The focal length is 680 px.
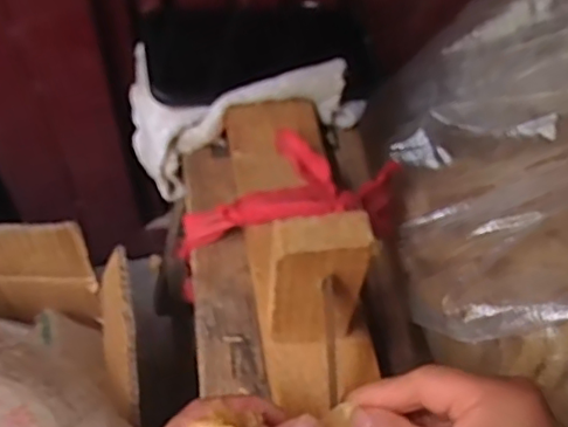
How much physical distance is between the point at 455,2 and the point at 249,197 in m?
0.32

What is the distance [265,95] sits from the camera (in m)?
0.46

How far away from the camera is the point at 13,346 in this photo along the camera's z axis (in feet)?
1.42

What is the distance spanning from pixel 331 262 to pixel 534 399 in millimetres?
102

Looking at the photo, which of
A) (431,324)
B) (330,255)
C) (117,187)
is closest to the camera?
(330,255)

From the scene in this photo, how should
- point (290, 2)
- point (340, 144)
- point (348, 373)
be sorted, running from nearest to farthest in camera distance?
point (348, 373) < point (340, 144) < point (290, 2)

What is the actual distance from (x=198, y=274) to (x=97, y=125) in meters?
0.23

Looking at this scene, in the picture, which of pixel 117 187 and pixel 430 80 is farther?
pixel 117 187

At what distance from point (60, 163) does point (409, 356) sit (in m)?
0.38

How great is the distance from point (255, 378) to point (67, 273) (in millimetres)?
233

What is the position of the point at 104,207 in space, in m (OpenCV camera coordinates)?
(-0.180, -0.005, 0.679)

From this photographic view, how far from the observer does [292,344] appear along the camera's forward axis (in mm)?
366

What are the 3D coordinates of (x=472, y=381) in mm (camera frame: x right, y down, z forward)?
(81, 72, 284)

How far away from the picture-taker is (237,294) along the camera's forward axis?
406 millimetres

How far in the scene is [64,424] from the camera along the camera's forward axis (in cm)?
38.4

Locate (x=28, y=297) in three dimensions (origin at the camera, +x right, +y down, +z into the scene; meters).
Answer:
(-0.221, 0.073, 0.580)

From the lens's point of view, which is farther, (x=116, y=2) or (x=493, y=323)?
(x=116, y=2)

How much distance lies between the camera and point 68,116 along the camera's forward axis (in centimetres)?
57.0

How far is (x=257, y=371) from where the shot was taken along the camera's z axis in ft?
1.26

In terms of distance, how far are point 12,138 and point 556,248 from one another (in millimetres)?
440

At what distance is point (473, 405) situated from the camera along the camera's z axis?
27.8cm

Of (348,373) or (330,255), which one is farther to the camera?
(348,373)

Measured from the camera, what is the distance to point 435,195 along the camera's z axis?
1.627ft
